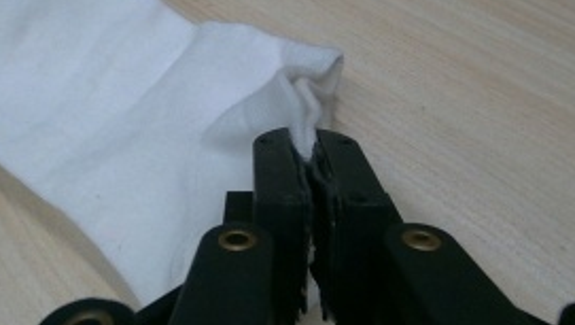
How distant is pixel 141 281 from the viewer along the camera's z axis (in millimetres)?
115

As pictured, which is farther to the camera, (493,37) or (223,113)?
(493,37)

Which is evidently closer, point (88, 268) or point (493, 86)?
point (88, 268)

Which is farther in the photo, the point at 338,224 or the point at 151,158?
the point at 151,158

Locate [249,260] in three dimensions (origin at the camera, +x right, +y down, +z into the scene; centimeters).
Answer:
(-0.6, 1.4, 6.8)

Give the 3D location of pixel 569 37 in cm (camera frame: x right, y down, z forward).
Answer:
(9.6, -4.3, 16.0)

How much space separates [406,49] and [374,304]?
0.109 metres

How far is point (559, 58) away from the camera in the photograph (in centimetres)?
15.7

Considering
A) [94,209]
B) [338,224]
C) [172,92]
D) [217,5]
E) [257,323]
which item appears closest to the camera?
[257,323]

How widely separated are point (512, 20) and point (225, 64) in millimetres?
103

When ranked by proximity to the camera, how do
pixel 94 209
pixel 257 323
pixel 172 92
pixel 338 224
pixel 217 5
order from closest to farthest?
pixel 257 323
pixel 338 224
pixel 94 209
pixel 172 92
pixel 217 5

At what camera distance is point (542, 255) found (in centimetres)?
13.1

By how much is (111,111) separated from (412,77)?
10.4 cm

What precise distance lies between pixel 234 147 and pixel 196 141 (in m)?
0.016

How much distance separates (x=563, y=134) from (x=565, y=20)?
0.047 metres

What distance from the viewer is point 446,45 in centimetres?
16.2

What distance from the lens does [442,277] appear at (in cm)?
6.5

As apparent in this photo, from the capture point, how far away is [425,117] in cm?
15.1

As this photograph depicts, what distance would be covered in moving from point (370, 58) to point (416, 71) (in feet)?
0.054

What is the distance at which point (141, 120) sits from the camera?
5.88 inches

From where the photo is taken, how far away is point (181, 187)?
13.1 centimetres

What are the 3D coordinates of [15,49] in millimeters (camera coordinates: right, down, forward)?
(-100, -41, 161)

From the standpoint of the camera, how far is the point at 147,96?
0.157 metres
